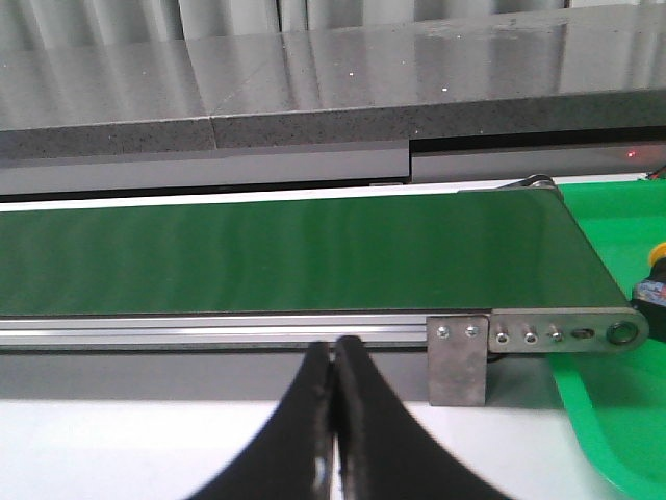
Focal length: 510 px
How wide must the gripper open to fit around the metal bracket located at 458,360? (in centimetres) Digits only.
3.3
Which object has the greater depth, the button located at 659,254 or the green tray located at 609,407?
button
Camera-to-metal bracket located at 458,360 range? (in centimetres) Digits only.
30.2
